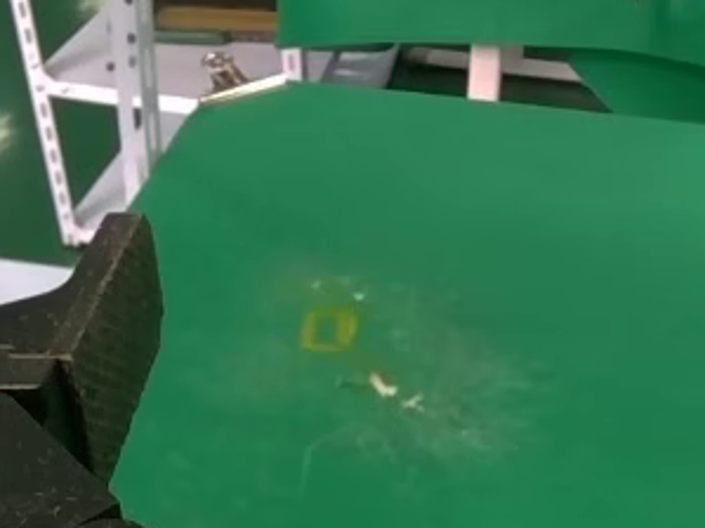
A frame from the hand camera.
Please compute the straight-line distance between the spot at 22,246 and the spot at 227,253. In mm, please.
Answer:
roughly 1592 millimeters
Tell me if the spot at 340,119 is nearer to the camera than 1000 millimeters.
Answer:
yes
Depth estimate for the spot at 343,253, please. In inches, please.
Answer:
roughly 25.8 inches
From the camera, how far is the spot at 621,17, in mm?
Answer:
roughly 1373 millimeters
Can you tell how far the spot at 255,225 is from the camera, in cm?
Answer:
roughly 67.8 centimeters
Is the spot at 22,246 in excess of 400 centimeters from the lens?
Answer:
no
